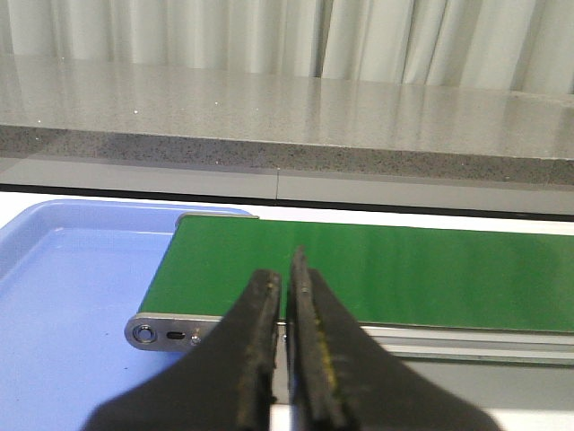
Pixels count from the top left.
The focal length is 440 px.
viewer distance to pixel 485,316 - 31.9 cm
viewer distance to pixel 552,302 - 34.1 cm
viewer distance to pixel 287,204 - 64.0 cm
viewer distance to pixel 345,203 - 63.7 cm
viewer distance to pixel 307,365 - 7.9 cm
